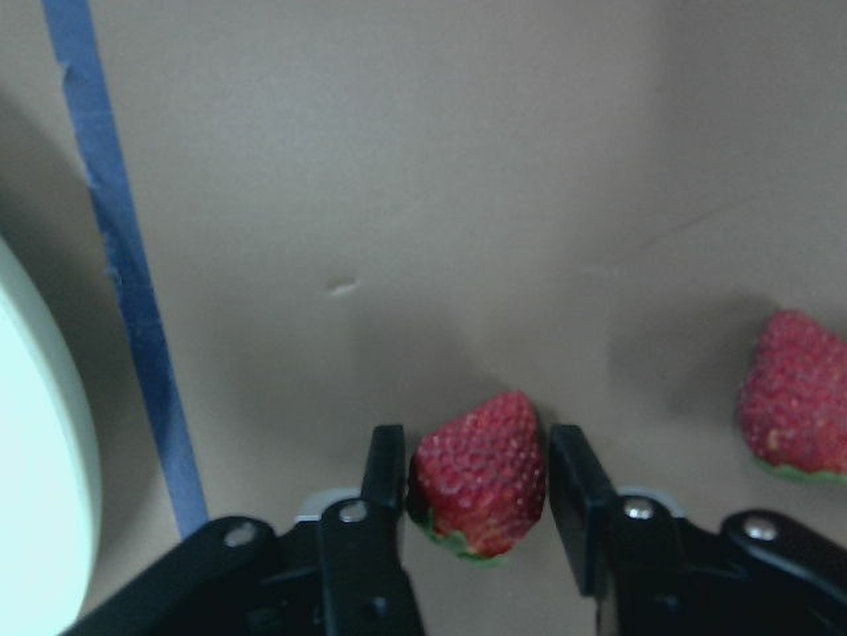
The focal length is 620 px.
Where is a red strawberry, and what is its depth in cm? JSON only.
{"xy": [478, 469], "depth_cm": 13.3}
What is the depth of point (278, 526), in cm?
17.0
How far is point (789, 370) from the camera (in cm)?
12.6
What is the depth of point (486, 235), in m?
0.137
